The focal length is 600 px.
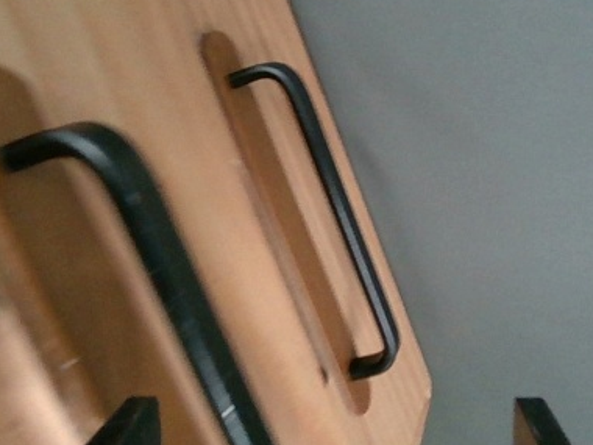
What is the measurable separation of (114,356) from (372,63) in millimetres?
285

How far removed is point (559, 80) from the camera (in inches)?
14.04

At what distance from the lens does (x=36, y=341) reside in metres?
0.152

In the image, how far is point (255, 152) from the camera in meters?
0.282

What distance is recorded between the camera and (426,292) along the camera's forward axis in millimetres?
438

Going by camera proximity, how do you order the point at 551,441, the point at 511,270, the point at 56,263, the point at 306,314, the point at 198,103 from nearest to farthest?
the point at 551,441
the point at 56,263
the point at 198,103
the point at 306,314
the point at 511,270

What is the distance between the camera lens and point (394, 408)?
1.216 ft

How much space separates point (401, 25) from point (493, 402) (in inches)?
11.28

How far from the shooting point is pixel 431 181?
1.338 ft

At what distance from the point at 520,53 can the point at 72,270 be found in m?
0.302

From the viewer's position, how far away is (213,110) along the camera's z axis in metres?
0.257

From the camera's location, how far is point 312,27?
1.311 ft

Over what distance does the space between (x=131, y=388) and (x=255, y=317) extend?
8.1cm

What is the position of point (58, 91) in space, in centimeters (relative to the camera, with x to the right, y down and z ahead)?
(-6.7, -3.8, 17.9)

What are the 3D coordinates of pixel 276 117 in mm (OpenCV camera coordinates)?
(-10, -55, 317)

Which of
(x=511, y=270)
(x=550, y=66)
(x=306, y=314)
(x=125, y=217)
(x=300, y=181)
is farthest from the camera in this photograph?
(x=511, y=270)

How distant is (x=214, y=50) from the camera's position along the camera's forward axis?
27.1cm

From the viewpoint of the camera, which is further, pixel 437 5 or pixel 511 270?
pixel 511 270

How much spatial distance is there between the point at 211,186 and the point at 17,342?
0.106 m

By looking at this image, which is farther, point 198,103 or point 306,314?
point 306,314

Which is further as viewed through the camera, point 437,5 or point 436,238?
point 436,238

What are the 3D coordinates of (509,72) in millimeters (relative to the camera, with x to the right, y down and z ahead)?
(135, -95, 365)

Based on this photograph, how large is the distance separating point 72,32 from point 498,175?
287mm
